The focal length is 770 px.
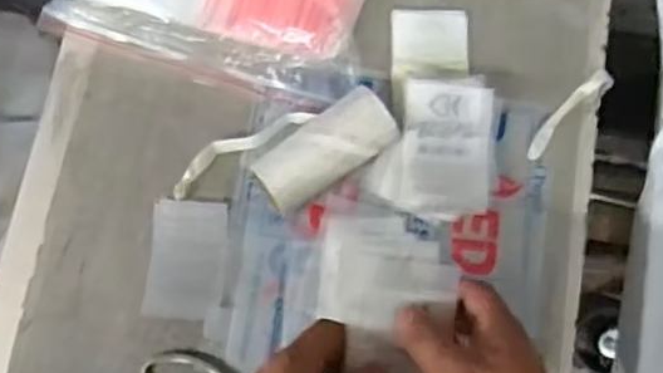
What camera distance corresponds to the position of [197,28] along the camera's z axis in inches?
22.02

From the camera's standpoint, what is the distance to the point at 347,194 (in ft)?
1.844

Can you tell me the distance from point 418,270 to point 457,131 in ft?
0.412

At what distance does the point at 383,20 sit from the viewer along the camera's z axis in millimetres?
579

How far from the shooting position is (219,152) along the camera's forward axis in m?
0.559

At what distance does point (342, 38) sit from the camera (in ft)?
1.820

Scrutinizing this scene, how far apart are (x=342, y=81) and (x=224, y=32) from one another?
94 millimetres

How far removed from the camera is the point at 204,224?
0.553m

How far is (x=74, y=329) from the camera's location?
54.9 centimetres

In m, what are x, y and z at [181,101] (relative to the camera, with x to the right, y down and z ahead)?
(-0.112, -0.064, 0.572)

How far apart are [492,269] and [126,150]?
0.280 m

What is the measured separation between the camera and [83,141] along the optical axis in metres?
0.568

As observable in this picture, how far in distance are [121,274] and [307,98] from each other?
0.609 feet

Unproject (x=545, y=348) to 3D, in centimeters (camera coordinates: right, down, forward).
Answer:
(14.9, 11.2, 54.4)

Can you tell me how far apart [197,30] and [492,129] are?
0.226 metres

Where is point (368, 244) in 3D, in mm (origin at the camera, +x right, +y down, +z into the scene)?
(26, 40, 542)

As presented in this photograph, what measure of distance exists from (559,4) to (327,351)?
33.0cm

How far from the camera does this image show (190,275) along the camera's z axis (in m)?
0.547
